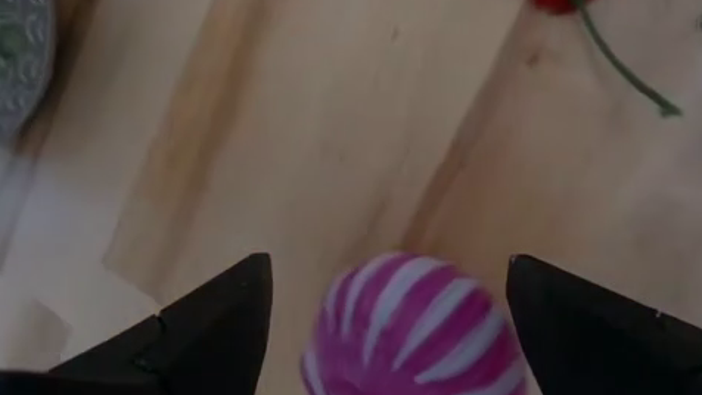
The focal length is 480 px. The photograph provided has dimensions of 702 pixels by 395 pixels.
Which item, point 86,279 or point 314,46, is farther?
point 86,279

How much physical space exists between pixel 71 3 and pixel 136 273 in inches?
3.91

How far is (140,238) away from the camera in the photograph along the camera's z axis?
0.537 ft

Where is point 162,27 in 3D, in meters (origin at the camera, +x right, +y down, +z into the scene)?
(-0.063, -0.057, 0.160)

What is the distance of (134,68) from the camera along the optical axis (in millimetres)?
163

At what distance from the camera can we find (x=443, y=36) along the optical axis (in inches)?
5.43

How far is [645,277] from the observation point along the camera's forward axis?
0.13 m

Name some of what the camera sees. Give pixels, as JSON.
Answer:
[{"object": "purple striped ball", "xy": [416, 355]}]

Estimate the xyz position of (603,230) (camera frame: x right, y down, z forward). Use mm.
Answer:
(68, 9, 129)

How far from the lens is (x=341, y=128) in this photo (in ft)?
0.48

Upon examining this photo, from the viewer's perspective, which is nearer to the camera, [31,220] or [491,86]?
[491,86]

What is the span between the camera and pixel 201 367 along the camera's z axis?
0.07 m

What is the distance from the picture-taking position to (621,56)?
0.416 ft

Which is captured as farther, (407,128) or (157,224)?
(157,224)

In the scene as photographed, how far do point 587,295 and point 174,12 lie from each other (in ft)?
0.49

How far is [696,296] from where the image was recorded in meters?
0.12

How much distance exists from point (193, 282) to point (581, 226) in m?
0.12

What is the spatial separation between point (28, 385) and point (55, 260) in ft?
0.53
